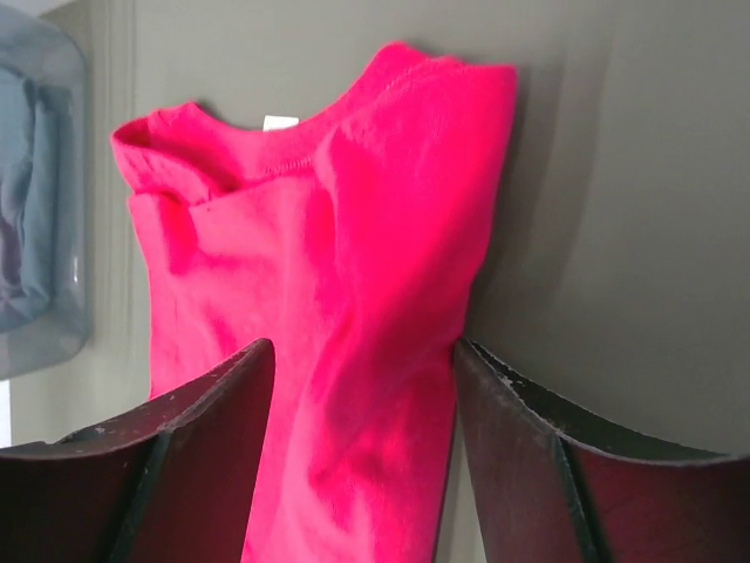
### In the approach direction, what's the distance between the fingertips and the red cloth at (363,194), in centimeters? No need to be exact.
2 centimeters

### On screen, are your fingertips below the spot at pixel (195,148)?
yes

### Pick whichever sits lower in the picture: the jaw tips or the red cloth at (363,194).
the jaw tips

